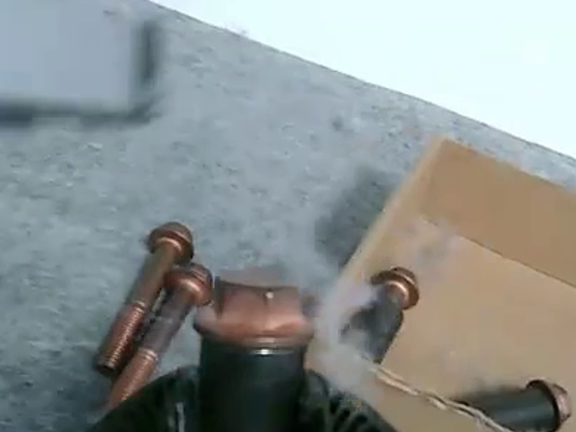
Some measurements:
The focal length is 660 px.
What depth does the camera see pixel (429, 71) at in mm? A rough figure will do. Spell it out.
Four hundred seventy-nine millimetres
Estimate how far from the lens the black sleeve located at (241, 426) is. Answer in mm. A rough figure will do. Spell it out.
One hundred ten millimetres
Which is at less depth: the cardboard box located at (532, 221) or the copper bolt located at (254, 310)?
The copper bolt
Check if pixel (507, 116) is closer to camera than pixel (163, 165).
No
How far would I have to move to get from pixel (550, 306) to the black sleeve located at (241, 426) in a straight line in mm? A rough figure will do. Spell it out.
Two hundred fifty-nine millimetres
